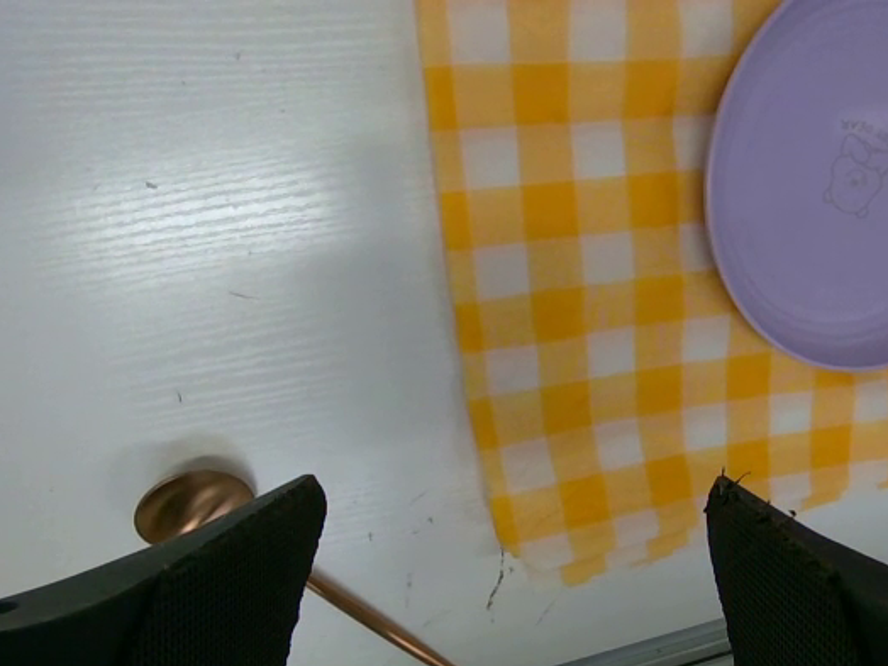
Along the gripper's pointing direction, the cloth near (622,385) lies ahead of the fingertips by 5.9in.
Straight-line range from the fingertips to the plate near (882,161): 12.1in.
The approach depth from the fingertips to the copper spoon is about 2.9in.
The lateral offset of the copper spoon from the gripper fingertips is 6.0in left.
The sideways correction needed to align the end effector with the cloth is 1.9in right.
